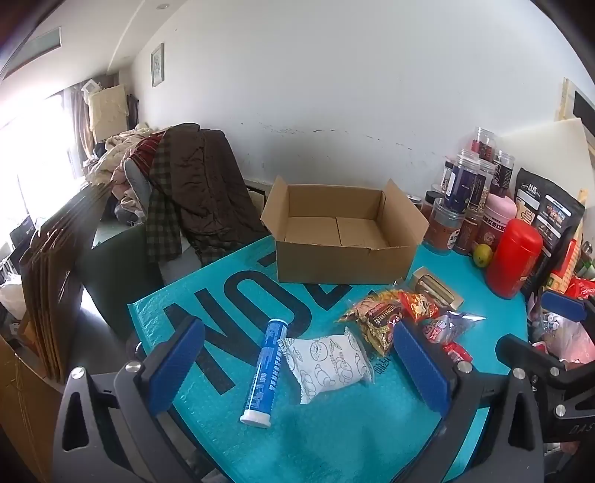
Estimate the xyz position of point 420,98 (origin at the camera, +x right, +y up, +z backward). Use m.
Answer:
(0.349, 0.432, -0.465)

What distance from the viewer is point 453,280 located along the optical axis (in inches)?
15.29

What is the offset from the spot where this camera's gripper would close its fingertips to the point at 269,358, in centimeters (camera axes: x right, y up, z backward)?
(-3.2, -9.2, -11.8)

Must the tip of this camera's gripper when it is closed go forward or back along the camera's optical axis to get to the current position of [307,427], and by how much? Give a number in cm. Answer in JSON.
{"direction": "forward", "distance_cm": 7.0}

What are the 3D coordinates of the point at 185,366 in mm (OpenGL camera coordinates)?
(-49, -51, -83)

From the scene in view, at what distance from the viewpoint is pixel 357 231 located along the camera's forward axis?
519 millimetres

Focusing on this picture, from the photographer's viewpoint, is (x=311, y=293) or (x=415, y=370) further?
(x=311, y=293)

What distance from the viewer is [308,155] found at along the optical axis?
825 millimetres

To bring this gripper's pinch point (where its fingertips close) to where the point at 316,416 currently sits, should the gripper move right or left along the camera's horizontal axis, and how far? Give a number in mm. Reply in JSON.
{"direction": "right", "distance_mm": 23}

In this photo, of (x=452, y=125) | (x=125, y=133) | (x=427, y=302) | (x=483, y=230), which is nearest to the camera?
(x=427, y=302)

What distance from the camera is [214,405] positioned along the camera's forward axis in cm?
21.5

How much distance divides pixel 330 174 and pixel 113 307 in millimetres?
1125

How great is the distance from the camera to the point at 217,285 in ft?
1.242

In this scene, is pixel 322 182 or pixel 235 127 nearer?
pixel 322 182

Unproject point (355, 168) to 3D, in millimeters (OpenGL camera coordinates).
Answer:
(203, 283, -726)

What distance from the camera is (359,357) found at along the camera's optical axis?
0.240 meters

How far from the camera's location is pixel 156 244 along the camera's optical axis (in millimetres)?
675

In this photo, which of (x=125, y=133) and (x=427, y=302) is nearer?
(x=427, y=302)

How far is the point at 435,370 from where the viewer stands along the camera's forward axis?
0.065 metres

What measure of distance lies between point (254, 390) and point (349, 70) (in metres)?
0.830

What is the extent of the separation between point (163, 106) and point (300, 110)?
1.450 metres

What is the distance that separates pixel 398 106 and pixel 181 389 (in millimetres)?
805

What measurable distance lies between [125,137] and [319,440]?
8.219 feet

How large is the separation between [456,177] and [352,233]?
0.269 meters

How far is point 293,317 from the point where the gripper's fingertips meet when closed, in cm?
21.2

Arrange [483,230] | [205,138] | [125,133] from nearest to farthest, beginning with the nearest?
[483,230] < [205,138] < [125,133]

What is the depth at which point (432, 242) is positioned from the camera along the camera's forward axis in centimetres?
45.6
